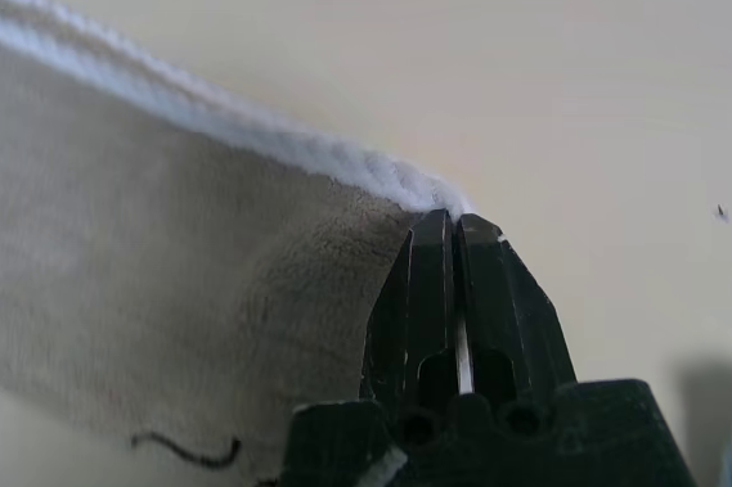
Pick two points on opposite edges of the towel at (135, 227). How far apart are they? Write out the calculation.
True size ≈ 10.0 cm
Edge pixels: (28, 398), (223, 90)
Size in the image = sqrt((223 - 28)^2 + (398 - 90)^2) = 365 px
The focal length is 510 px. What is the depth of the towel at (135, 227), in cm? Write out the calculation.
Depth = focal length * true size / size in the image = 510 * 10.0 / 365 = 14.0 cm
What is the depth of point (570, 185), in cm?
20.5
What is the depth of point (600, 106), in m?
0.228
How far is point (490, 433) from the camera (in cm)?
6.2
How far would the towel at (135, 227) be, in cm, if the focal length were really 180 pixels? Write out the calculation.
Depth = focal length * true size / size in the image = 180 * 10.0 / 365 = 4.9 cm
